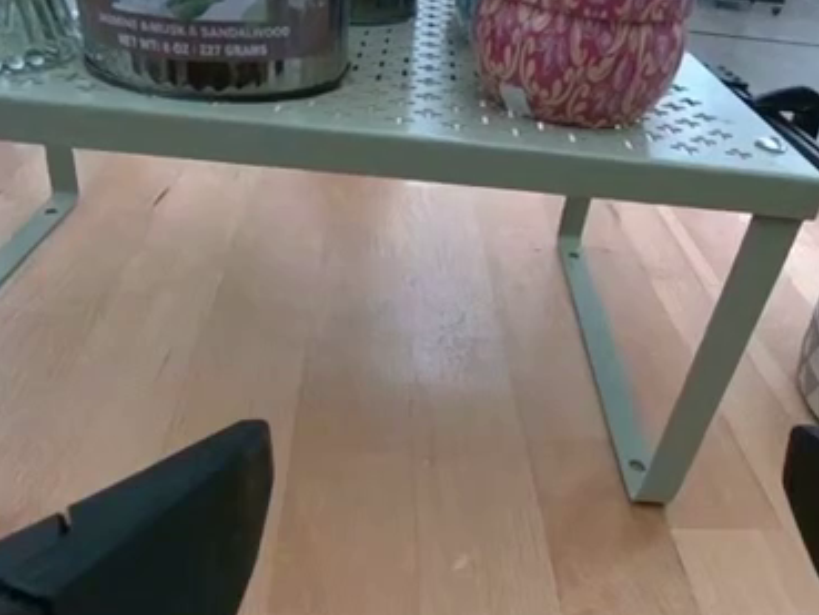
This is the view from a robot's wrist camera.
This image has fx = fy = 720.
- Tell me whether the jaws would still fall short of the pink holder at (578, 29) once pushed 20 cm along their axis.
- no
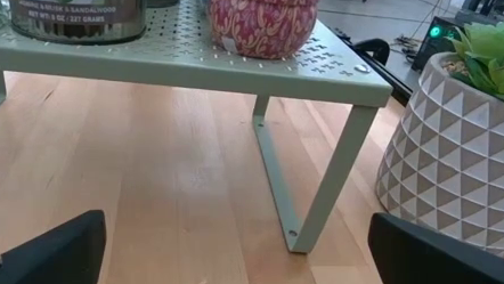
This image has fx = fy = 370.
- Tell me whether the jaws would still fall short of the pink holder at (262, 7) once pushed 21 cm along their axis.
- no
